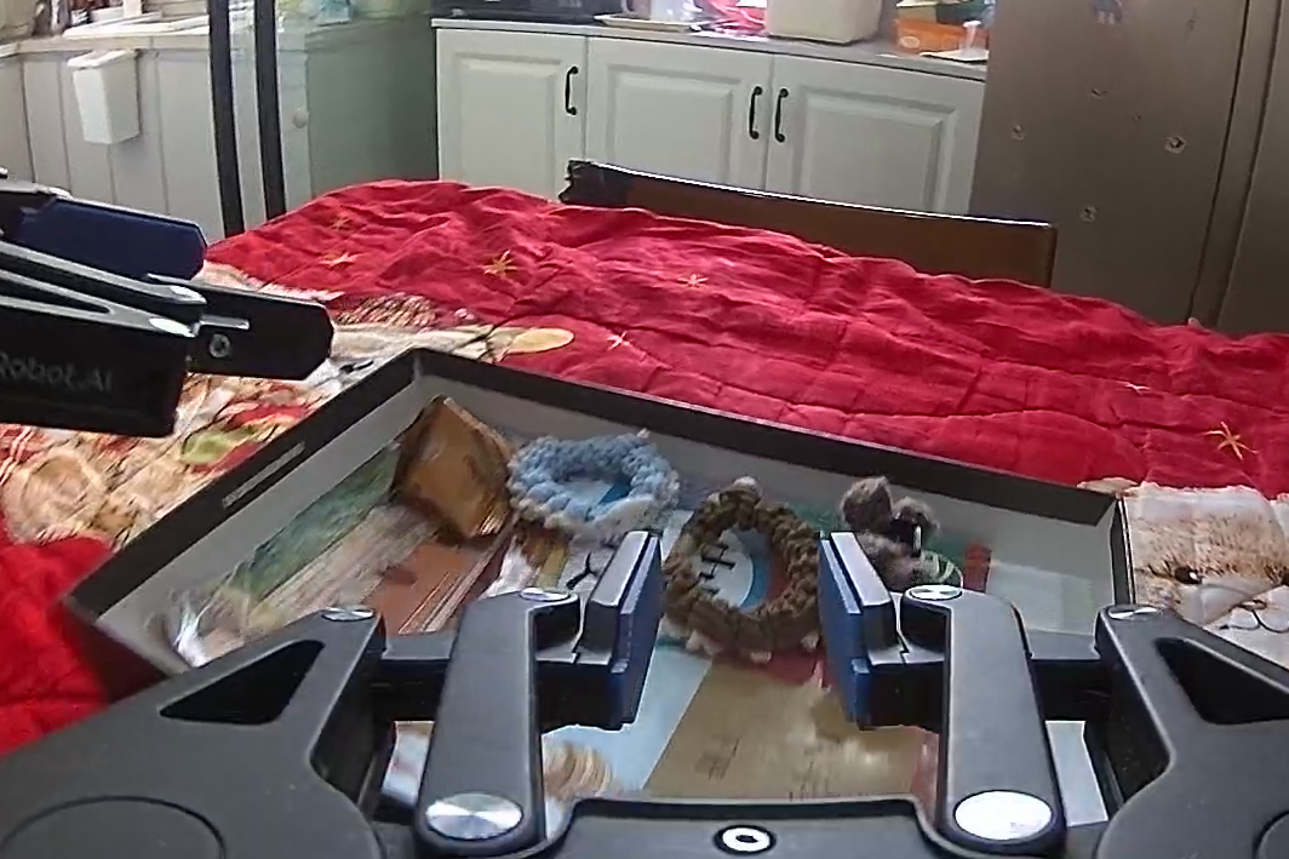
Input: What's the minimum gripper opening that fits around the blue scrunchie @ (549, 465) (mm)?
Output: around 66 mm
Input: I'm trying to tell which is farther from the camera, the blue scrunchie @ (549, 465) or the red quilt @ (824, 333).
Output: the red quilt
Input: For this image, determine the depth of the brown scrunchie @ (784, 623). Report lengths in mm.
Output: around 286 mm
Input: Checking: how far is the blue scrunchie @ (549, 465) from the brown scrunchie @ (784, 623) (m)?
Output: around 0.126 m
